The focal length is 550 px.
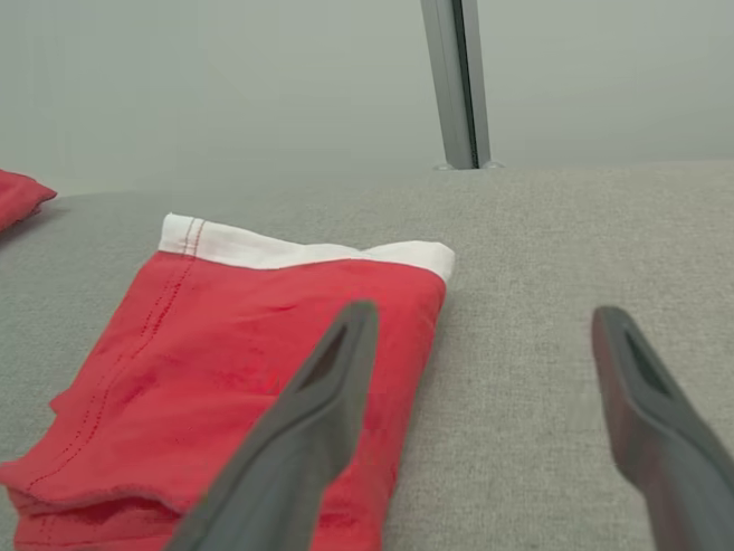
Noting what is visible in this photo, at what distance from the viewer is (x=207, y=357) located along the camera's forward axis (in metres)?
0.239

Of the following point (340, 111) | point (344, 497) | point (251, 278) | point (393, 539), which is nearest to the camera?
point (344, 497)

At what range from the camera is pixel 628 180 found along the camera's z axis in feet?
1.242

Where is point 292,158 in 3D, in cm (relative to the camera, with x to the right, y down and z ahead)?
(-10.2, -16.7, 82.2)

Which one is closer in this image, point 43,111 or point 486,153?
point 486,153

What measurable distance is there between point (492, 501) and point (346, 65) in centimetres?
63.2

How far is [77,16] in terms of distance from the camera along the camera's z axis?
2.617ft

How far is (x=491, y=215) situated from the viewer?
14.39 inches

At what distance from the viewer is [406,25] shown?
66.4 cm

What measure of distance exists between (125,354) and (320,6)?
56.4 centimetres

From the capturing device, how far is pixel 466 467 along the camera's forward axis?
0.208 m

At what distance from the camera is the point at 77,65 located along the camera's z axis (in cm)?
84.4

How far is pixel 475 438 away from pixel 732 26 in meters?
0.592

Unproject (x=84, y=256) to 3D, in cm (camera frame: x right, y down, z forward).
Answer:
(-20.0, -1.3, 44.5)

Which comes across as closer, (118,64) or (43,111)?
(118,64)

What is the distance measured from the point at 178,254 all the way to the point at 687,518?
0.263 meters

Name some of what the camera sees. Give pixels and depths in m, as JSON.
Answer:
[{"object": "folded garment", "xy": [226, 385], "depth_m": 0.230}]

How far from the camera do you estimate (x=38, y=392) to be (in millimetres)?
316
